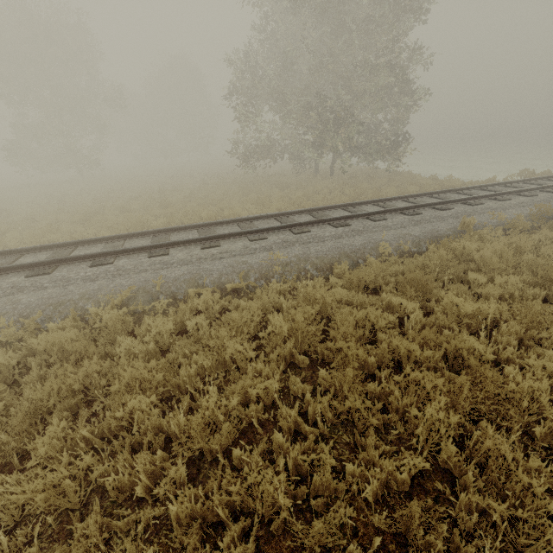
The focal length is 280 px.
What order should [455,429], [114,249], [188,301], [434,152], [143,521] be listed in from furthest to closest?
[434,152] > [114,249] > [188,301] > [455,429] > [143,521]

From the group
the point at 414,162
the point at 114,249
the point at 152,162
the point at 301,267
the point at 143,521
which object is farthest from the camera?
the point at 152,162

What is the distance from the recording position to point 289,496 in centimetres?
276

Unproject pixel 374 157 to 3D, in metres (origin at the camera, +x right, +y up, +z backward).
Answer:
(6.46, 7.82, -18.20)

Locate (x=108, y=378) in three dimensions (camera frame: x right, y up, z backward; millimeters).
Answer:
(-2521, -1523, -4148)

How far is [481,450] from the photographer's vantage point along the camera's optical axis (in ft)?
9.75

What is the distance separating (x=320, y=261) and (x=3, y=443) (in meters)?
6.36

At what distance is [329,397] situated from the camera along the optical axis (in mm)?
3537

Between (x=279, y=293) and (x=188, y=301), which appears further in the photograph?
(x=279, y=293)

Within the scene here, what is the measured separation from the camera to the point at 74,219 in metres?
13.1

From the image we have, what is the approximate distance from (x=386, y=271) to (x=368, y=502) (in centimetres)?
466

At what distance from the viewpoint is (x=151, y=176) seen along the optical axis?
2927 centimetres

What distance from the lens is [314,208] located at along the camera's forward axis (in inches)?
408

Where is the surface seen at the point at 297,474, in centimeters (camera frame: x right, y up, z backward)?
(24, -220, -307)

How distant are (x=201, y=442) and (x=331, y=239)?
6333 millimetres

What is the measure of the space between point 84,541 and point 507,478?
13.5 feet

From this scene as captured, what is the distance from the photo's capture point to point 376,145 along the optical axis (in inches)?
694

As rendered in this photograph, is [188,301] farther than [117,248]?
No

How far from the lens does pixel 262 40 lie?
16.4 metres

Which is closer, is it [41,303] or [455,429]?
[455,429]

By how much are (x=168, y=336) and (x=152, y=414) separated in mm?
1650

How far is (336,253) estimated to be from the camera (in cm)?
738
